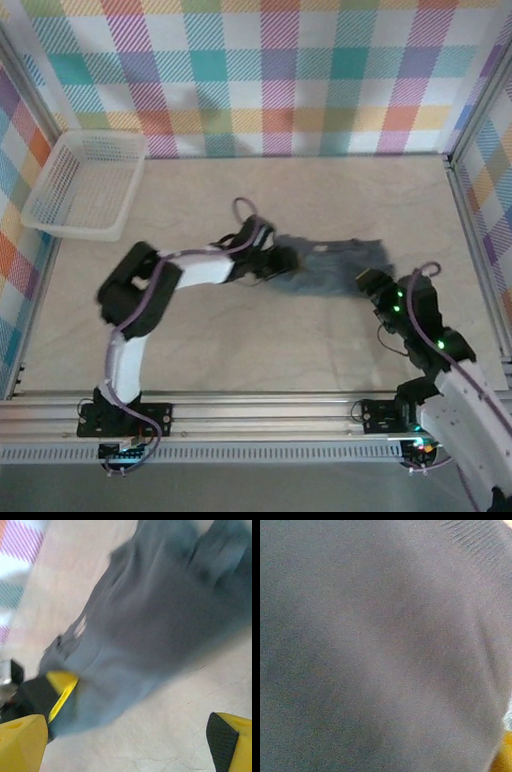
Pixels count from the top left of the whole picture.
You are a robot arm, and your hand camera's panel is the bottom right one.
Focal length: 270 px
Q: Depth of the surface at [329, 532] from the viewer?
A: 8.5 centimetres
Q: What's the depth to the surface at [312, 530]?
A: 8.4 centimetres
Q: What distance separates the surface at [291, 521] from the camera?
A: 8.1 centimetres
